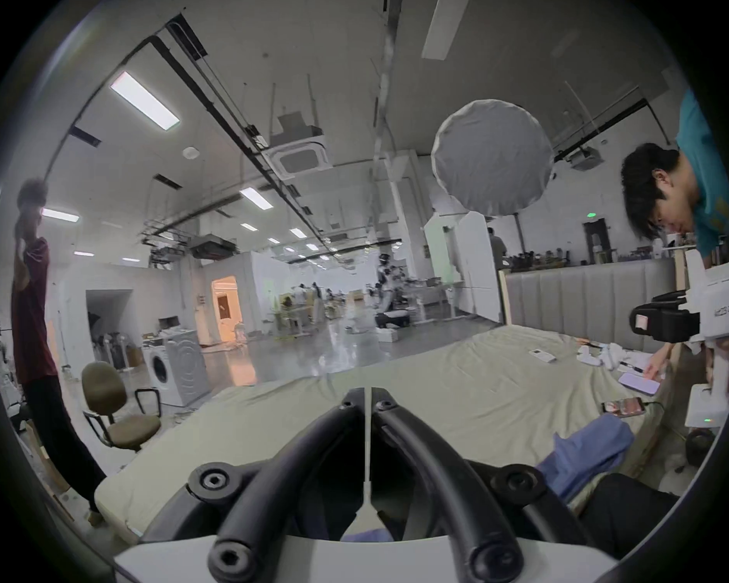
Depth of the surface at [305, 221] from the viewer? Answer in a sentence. In camera coordinates, the surface at [305, 221] has a depth of 730.6 cm.
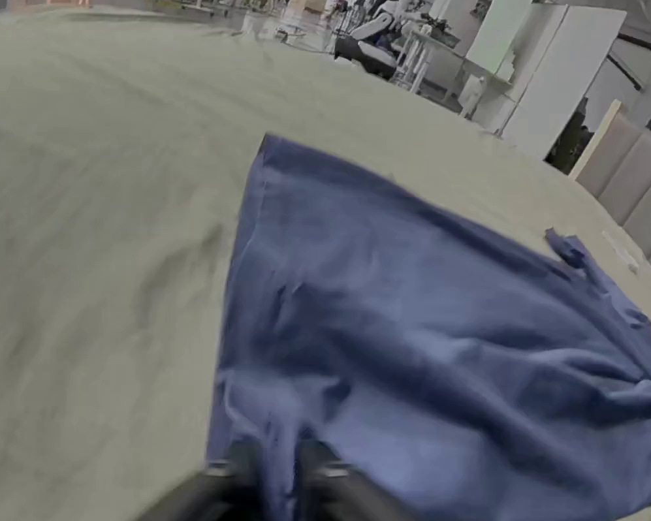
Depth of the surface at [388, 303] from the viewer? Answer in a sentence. In camera coordinates, the surface at [388, 303] has a depth of 21.1 cm.
